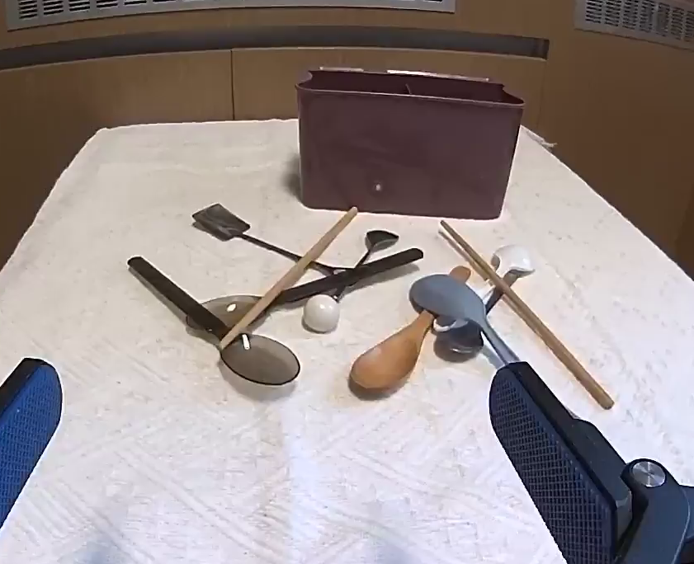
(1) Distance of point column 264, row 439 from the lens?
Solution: ~24 centimeters
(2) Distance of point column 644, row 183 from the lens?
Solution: ~79 centimeters
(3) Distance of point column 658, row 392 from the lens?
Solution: ~27 centimeters
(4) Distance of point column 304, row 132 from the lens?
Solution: ~40 centimeters
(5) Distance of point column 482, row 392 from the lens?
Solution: ~27 centimeters
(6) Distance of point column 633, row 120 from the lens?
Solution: ~72 centimeters
